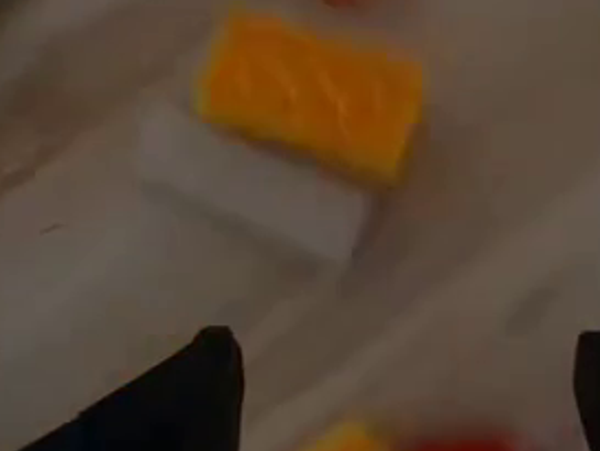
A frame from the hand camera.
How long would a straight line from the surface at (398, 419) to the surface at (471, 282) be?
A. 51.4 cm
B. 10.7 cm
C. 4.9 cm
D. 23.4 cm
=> C.
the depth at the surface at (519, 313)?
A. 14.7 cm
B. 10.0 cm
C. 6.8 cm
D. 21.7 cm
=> D.
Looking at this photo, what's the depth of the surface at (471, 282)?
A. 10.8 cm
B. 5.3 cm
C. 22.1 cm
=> C.
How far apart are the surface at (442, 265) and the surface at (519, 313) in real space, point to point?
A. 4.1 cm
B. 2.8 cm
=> B.
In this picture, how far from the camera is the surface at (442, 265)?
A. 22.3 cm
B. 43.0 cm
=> A.
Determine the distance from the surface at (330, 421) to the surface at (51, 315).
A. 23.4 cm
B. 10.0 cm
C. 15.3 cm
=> B.
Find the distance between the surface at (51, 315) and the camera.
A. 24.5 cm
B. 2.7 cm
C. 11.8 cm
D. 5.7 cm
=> A.
